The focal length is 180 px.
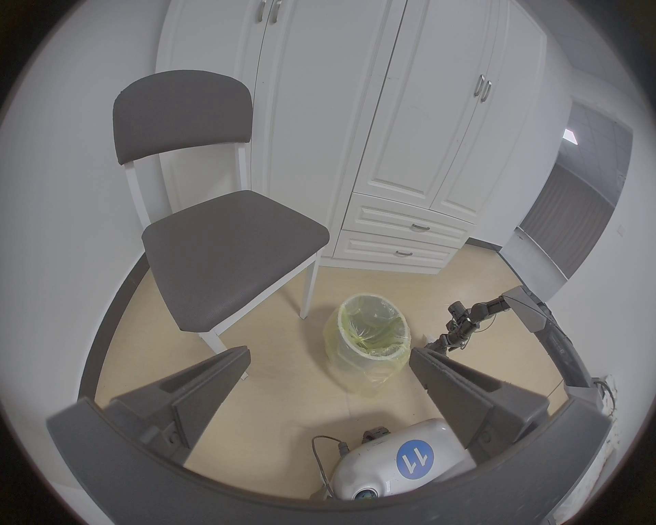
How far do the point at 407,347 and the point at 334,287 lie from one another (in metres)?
0.491

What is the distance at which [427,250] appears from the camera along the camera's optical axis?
0.957 meters

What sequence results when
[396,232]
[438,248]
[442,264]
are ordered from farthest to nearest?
[442,264], [438,248], [396,232]

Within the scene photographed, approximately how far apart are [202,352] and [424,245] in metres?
1.167

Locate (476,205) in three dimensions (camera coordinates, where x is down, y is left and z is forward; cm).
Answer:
(-31.0, -80.7, 75.6)

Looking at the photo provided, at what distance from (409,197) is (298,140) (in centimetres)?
51.7

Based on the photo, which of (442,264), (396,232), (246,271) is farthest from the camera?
(442,264)

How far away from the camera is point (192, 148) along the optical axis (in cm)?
47.8

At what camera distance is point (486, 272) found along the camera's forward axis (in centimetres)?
138.8

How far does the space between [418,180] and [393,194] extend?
4.98 inches

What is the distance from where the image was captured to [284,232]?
0.406 m

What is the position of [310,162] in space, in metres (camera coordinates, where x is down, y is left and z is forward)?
(-0.366, 0.060, 0.591)

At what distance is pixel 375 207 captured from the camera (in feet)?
2.440

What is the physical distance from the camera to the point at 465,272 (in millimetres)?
1286

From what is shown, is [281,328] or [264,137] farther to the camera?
[281,328]

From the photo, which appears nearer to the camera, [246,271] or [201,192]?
[246,271]

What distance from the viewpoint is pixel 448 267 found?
127.4 centimetres

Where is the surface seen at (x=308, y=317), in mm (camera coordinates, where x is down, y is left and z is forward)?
(233, 80, 739)

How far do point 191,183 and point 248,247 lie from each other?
530 millimetres

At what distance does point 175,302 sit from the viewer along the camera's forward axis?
0.224 metres

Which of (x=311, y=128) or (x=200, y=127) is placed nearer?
(x=200, y=127)

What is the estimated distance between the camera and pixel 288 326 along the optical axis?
0.689 m

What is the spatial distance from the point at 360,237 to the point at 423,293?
0.541 meters
